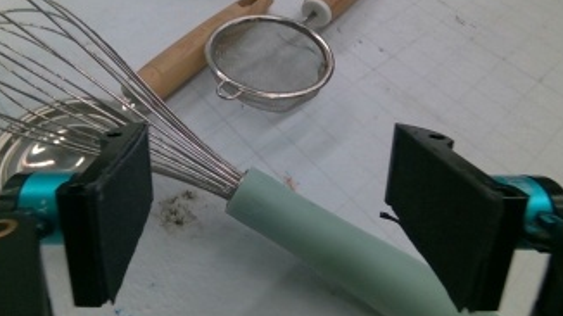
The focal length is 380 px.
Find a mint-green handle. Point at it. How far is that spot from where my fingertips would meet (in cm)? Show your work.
Where the fingertips would meet: pixel (265, 153), depth ~ 11.4 cm
Mint-green handle: pixel (349, 254), depth ~ 14.4 cm
Forward = object depth - fingertip depth = 14.4 - 11.4 = 3.0 cm
Right of the fingertips ~ 3.5 cm
Down from the fingertips ~ 4.1 cm
Total distance = sqrt(forward**2 + right**2 + down**2) = sqrt(3.0**2 + 3.5**2 + 4.1**2) = 6.2 cm
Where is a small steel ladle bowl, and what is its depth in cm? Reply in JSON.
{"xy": [30, 156], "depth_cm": 17.7}
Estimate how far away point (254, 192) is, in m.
0.148
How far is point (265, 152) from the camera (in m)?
0.196
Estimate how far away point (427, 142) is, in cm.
9.0
